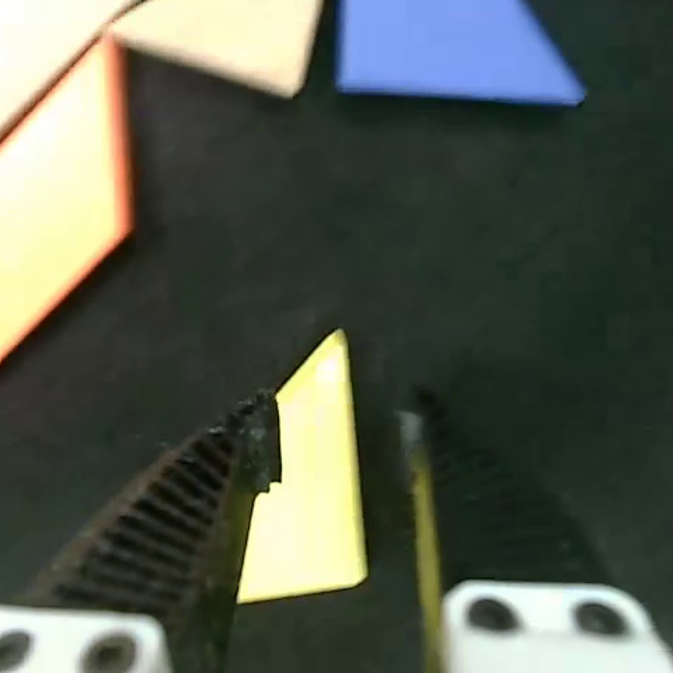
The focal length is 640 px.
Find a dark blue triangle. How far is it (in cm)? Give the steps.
Position in the image: (450, 48)
Edge pixels: (336, 41), (560, 54)
Apparent size = √((560 - 336)² + (54 - 41)²) = 224 px
Real size ≈ 4.7 cm
Depth = focal length × real size / apparent size = 640 × 4.7 / 224 = 13.4 cm
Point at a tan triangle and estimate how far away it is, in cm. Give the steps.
Position in the image: (233, 34)
Edge pixels: (132, 49), (311, 49)
Apparent size = 311 - 132 = 179 px
Real size ≈ 3.3 cm
Depth = focal length × real size / apparent size = 640 × 3.3 / 179 = 11.8 cm
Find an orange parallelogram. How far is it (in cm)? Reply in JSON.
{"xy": [23, 258], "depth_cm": 12.3}
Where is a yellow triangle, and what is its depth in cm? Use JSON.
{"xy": [311, 484], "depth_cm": 15.8}
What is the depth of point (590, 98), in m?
0.14
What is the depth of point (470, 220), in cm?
14.7
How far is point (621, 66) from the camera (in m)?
0.14
